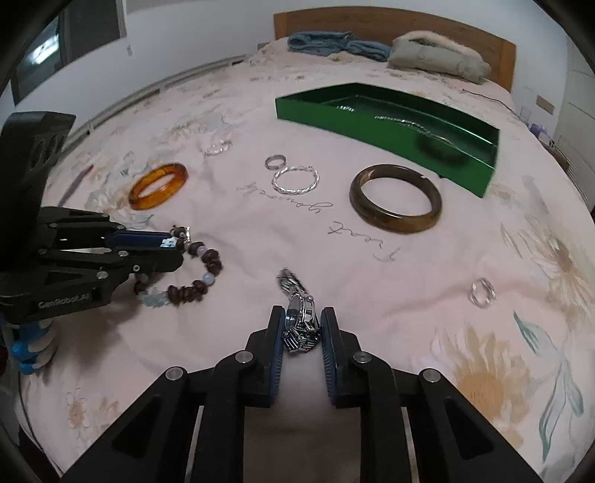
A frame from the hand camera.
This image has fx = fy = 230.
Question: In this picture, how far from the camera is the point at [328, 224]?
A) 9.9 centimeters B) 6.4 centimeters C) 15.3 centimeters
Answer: C

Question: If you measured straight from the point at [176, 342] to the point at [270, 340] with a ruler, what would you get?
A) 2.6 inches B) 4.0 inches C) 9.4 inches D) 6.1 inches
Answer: A

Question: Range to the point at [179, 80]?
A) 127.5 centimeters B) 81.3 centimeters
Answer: A

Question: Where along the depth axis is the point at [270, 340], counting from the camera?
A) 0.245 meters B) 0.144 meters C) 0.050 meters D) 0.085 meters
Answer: D

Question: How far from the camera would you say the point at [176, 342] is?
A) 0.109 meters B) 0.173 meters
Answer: A

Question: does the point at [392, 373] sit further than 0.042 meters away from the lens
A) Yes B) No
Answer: A

